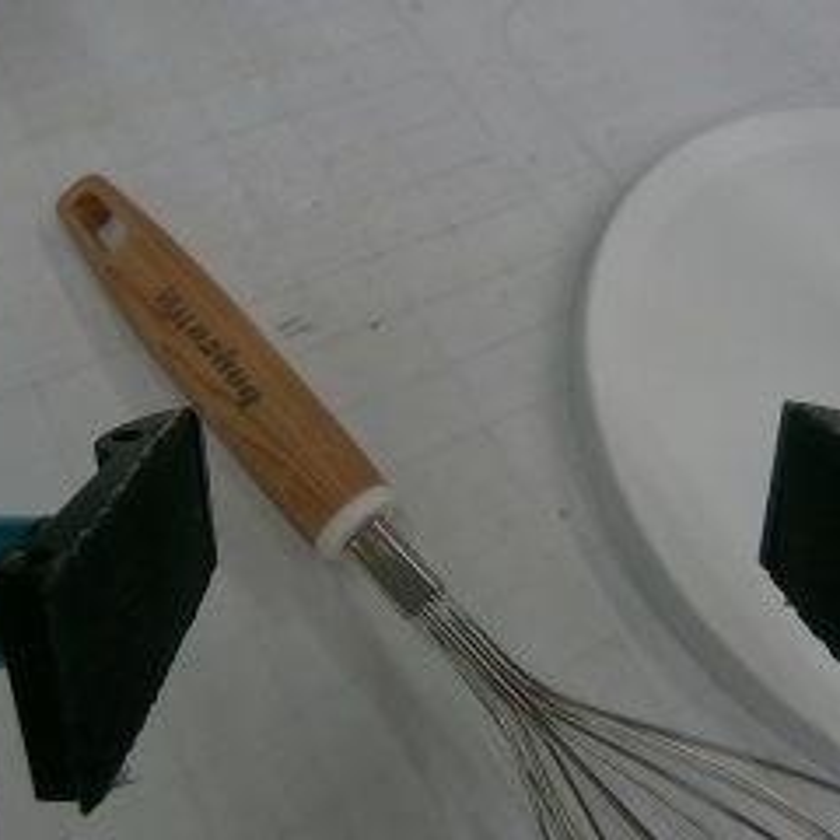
(1) gripper aperture needed for the wooden handle, in centimetres? Digits only.
Solution: 2
(2) how far away is the metal ferrule at x=386, y=554 from the camera in this shot
I need it in centimetres. Digits only.
Solution: 15
